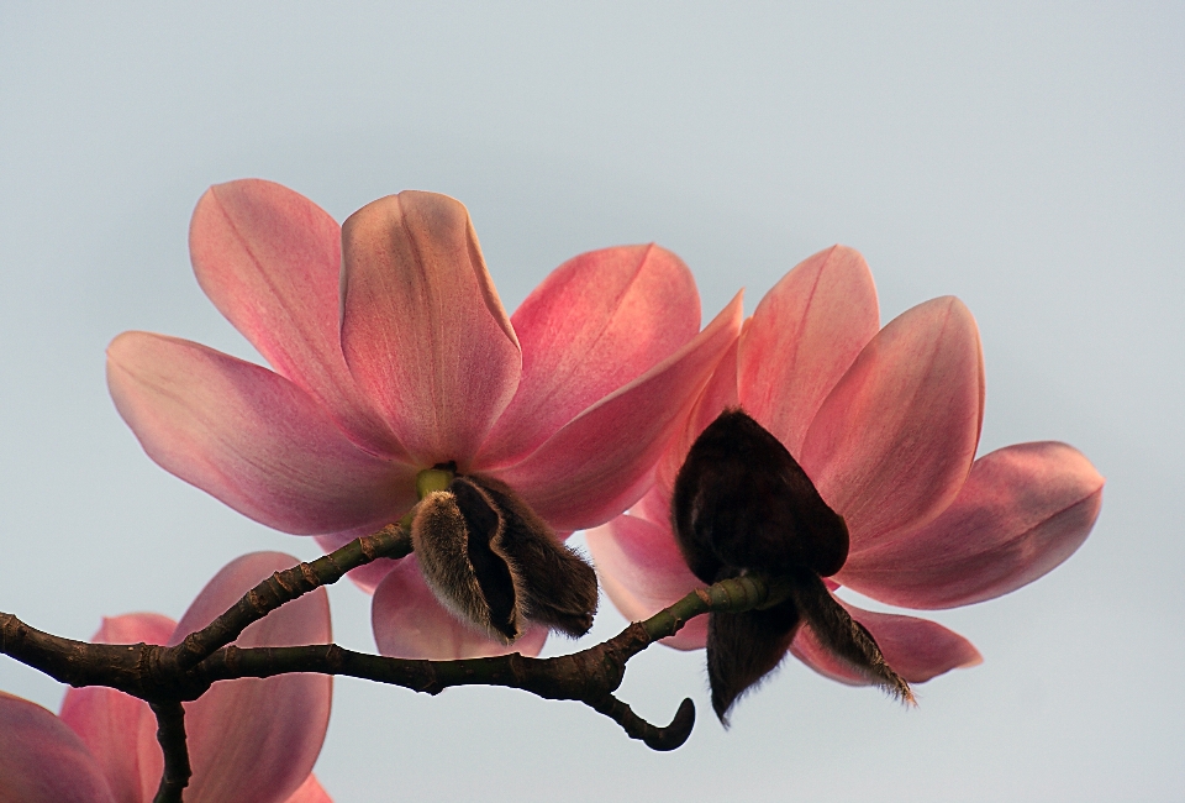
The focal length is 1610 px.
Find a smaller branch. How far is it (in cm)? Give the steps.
Pixel: (284, 593)
Edges: (156, 670), (405, 526)
Size in pixels = sqrt((405 - 156)^2 + (670 - 526)^2) = 288 px
Actual size ≈ 7.1 cm
Depth = focal length * actual size / size in pixels = 1610 * 7.1 / 288 = 39.7 cm
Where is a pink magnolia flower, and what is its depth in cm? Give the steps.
Pixel: (414, 378)
Edges: (108, 368), (700, 388)
Size in pixels = sqrt((700 - 108)^2 + (388 - 368)^2) = 592 px
Actual size ≈ 16.2 cm
Depth = focal length * actual size / size in pixels = 1610 * 16.2 / 592 = 44.1 cm
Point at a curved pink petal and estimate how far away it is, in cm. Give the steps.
Pixel: (251, 439)
Edges: (108, 360), (396, 518)
Size in pixels = sqrt((396 - 108)^2 + (518 - 360)^2) = 328 px
Actual size ≈ 9.1 cm
Depth = focal length * actual size / size in pixels = 1610 * 9.1 / 328 = 44.7 cm
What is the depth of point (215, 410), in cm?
44.1
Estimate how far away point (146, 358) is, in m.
0.444
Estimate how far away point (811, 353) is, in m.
0.436
